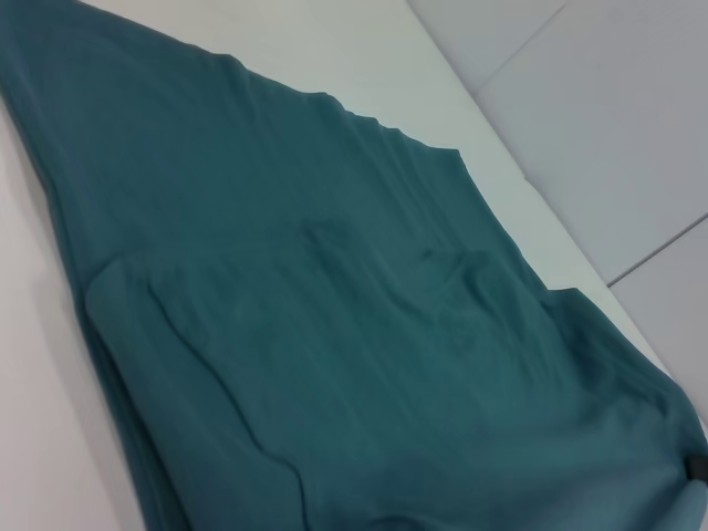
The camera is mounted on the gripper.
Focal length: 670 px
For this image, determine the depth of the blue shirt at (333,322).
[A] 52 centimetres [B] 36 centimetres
[B] 36 centimetres
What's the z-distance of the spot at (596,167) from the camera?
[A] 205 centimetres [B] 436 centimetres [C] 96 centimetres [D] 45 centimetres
[C] 96 centimetres
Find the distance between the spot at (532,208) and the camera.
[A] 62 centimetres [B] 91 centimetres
[B] 91 centimetres
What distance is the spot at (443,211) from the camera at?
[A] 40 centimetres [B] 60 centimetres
[B] 60 centimetres
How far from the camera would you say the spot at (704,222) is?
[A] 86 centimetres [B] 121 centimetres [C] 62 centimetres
[A] 86 centimetres
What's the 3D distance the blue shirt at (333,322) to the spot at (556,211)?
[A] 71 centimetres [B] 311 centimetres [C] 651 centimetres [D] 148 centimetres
[A] 71 centimetres
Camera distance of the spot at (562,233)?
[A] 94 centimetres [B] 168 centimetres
[A] 94 centimetres
